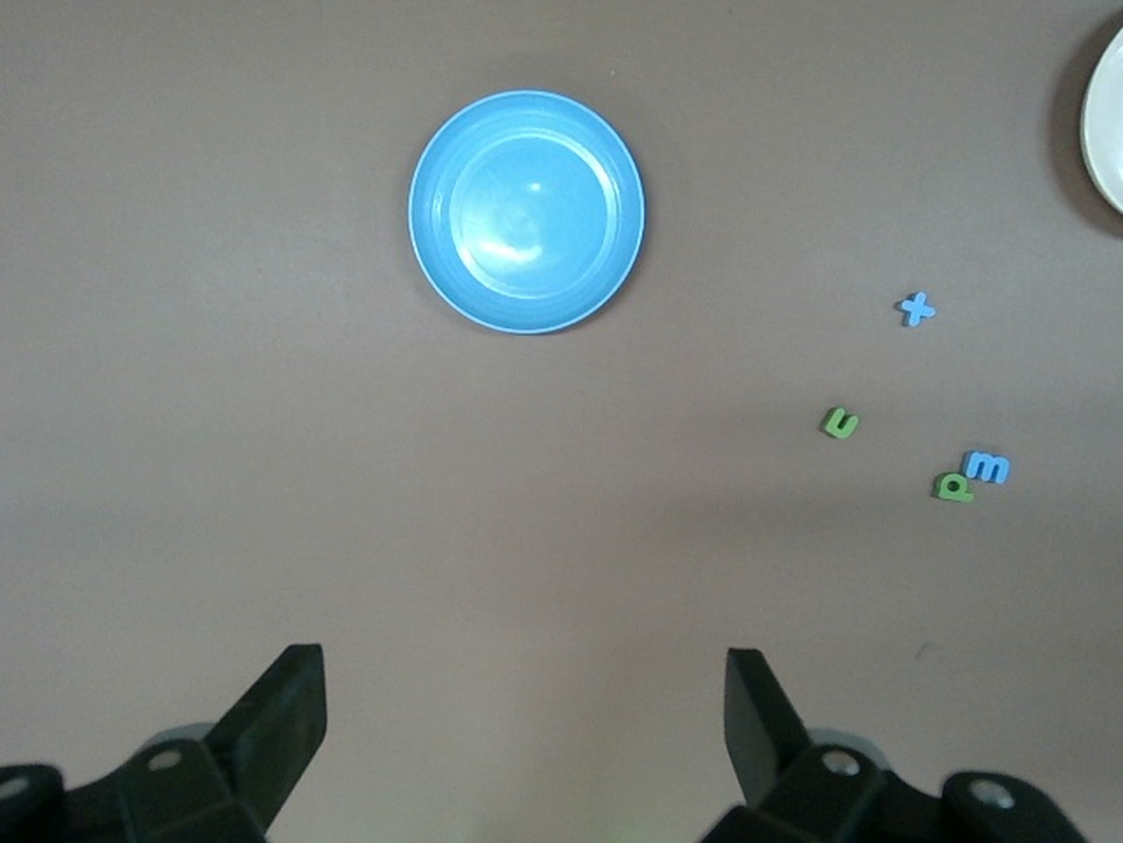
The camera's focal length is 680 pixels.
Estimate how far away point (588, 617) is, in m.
0.643
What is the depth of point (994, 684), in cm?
64.6
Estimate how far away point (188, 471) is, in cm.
63.0
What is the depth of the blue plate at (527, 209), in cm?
55.7
